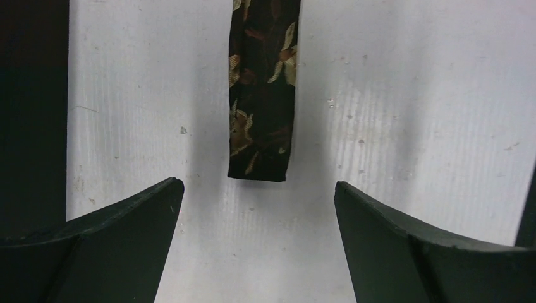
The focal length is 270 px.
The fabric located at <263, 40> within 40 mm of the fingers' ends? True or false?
False.
